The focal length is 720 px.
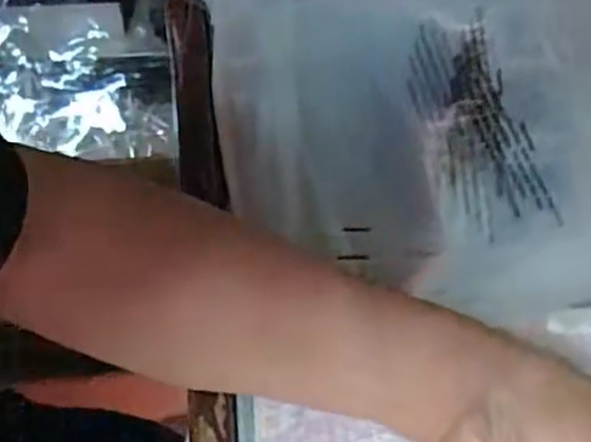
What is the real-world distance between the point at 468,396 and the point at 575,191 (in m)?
0.173

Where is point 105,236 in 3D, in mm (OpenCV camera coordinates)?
(-84, 7, 313)

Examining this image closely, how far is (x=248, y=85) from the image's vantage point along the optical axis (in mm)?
441

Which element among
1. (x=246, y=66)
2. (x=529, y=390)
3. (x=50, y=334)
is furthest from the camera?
(x=246, y=66)

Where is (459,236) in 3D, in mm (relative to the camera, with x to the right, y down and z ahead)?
(88, 8, 396)

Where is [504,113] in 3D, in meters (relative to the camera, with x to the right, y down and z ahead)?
(0.123, -0.064, 0.434)

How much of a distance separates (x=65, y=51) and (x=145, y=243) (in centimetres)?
88.4

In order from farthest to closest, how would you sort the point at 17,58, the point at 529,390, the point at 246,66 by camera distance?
1. the point at 17,58
2. the point at 246,66
3. the point at 529,390

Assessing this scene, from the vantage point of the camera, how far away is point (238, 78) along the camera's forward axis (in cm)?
44.4

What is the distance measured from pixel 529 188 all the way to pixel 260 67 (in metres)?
0.175

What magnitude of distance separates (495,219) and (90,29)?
2.892ft

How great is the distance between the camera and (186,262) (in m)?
0.313

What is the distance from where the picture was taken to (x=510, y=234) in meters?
0.402

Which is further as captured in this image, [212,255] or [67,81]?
[67,81]

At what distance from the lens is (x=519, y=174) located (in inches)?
16.48

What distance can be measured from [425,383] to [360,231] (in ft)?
0.380

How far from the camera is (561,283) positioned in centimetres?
39.5

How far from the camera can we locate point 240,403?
347 millimetres

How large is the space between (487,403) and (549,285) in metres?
0.125

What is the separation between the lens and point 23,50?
1086 millimetres

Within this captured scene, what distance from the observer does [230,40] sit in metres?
0.452

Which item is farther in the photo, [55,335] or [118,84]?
[118,84]

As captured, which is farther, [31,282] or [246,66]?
[246,66]
